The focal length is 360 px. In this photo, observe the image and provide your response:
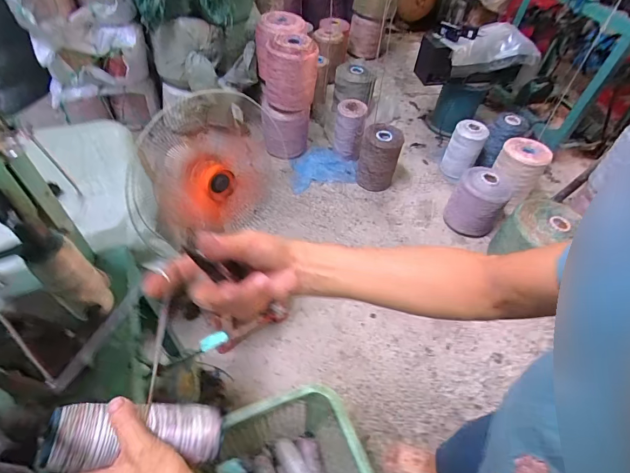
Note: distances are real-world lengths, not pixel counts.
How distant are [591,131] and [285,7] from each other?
1718 millimetres

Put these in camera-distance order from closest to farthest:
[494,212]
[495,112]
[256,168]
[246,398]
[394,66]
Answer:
[246,398] → [494,212] → [256,168] → [495,112] → [394,66]

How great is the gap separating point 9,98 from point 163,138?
79.3cm

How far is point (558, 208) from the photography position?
138.9cm

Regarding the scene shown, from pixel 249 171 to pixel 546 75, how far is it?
1.630 m

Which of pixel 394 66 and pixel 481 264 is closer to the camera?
pixel 481 264

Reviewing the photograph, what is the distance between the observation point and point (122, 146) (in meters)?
1.080

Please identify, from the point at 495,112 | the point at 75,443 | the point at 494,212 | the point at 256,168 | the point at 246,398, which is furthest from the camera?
the point at 495,112

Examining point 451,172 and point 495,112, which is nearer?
point 451,172

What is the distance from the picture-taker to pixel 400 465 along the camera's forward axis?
1.041 meters

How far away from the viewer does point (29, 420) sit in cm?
29.2

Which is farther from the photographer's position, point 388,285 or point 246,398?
point 246,398

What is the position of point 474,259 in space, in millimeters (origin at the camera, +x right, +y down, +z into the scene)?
(161, 23, 372)

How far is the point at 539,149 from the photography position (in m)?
1.555

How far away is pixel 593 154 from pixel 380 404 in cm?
163.4

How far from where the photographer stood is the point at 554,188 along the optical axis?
1.785m

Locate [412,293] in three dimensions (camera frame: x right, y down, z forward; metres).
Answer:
(0.097, 0.056, 0.367)

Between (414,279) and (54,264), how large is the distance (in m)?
0.400

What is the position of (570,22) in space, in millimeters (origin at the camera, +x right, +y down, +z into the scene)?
(1207, -1012, 1701)

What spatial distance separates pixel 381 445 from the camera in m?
1.086

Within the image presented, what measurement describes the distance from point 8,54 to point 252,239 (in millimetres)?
2081

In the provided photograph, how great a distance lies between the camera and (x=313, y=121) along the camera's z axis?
6.385ft

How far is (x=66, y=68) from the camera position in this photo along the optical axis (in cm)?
151.1
